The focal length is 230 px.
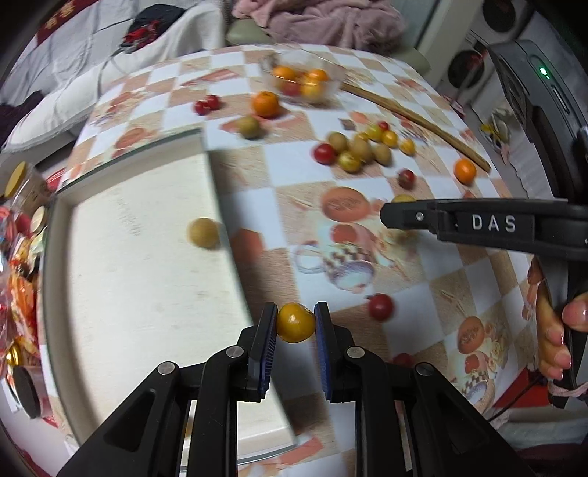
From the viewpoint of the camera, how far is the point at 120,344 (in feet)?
0.456

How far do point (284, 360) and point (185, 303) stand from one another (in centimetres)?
9.1

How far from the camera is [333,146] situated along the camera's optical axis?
8.94 inches

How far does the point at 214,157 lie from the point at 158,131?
109 millimetres

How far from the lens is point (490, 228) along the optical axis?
0.208 feet

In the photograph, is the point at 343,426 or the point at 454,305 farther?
the point at 454,305

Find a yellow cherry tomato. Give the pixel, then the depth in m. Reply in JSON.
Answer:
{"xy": [294, 321], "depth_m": 0.109}

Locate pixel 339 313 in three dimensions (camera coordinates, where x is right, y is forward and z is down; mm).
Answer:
(36, 180, 52)

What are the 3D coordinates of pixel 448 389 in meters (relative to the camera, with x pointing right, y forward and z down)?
(0.050, 0.052, 0.046)

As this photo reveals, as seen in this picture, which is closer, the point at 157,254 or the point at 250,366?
the point at 250,366

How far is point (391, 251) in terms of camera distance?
0.676ft

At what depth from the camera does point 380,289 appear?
0.628ft

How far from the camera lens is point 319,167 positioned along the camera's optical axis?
23.1 cm

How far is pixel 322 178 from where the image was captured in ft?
0.741

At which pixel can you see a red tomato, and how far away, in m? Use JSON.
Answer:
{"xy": [380, 307], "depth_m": 0.178}

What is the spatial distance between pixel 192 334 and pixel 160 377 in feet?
0.336

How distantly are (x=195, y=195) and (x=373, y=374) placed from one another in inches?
8.05

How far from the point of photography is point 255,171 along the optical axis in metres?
0.220

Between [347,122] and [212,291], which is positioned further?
[347,122]

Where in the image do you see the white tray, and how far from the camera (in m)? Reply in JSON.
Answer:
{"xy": [140, 279], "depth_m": 0.162}
